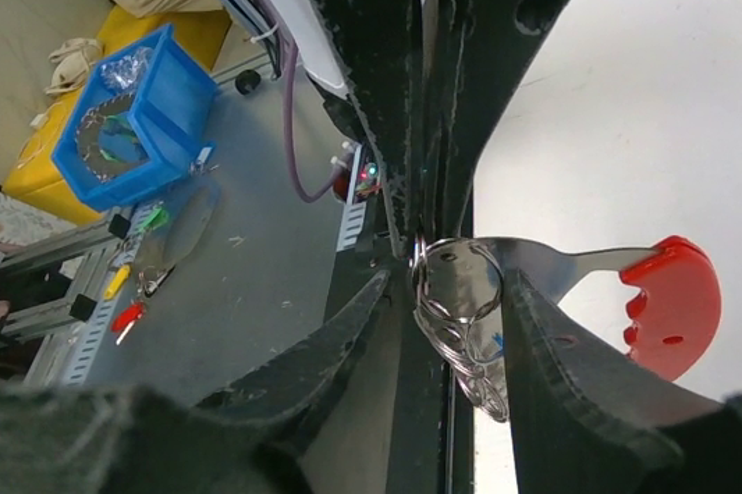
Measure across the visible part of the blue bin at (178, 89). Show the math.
Real span ~ 24.4 cm
Edges: (61, 173), (208, 75)
Span in the image = sqrt((208 - 61)**2 + (173 - 75)**2) = 177 px
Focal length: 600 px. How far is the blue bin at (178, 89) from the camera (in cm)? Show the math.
Distance from the camera = focal length * real span / span in the image = 600 * 24.4 / 177 = 82.7 cm
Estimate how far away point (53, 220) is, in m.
2.480
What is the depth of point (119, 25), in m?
2.747
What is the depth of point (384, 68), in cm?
10.8
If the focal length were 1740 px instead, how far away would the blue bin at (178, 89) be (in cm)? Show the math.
Distance from the camera = focal length * real span / span in the image = 1740 * 24.4 / 177 = 239.9 cm
